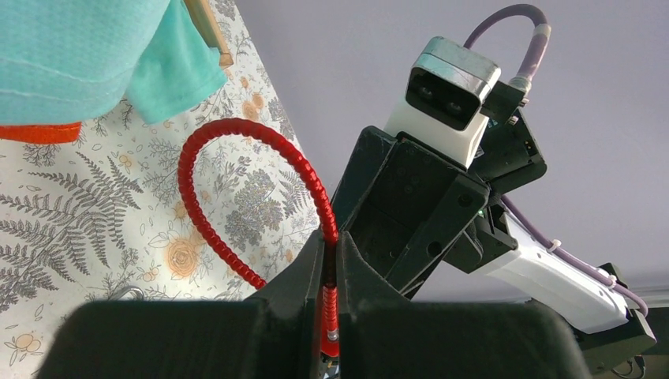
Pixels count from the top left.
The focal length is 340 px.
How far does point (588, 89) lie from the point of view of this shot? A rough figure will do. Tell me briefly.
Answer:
Looks like 576 millimetres.
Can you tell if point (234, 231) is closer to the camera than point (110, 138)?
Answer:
no
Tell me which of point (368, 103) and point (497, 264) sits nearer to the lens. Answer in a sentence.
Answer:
The nearer one is point (497, 264).
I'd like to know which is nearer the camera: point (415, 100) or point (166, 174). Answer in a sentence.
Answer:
That would be point (415, 100).
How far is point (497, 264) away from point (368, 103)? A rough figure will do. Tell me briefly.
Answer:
450 millimetres
